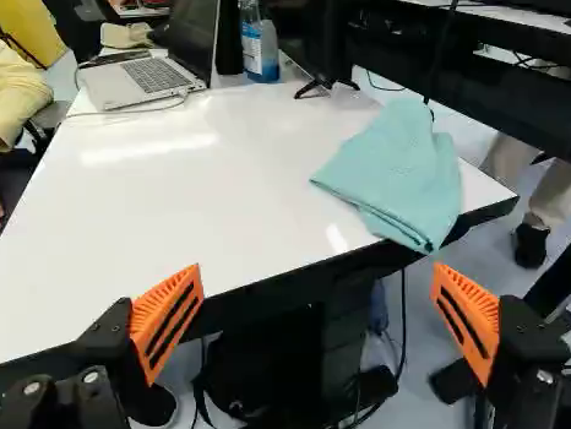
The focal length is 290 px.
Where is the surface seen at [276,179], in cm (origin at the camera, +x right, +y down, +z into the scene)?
(-1.1, -4.8, 40.2)

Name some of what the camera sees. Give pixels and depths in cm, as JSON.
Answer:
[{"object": "green towel", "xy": [400, 166], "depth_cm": 38.0}, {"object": "white table", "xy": [191, 196], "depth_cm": 38.1}, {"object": "open laptop", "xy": [141, 80], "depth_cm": 70.6}]

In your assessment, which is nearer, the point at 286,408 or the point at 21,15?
the point at 286,408

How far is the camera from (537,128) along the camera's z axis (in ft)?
1.41

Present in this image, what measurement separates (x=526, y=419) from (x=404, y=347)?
3.332 ft

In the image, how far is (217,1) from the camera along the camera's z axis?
59.8cm

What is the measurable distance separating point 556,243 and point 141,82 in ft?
5.67

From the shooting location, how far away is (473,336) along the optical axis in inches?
4.97

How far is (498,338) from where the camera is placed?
0.11m

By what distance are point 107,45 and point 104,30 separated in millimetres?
124

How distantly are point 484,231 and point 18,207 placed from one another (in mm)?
1596

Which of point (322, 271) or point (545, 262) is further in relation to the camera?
point (545, 262)

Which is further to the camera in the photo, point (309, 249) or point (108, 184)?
point (108, 184)

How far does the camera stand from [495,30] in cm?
40.2

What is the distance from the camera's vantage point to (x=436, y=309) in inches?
41.73

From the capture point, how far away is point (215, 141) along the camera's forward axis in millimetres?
491

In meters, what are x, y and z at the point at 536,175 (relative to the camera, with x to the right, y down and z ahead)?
(1.505, -0.232, 1.615)

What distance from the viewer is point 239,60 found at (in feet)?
2.48
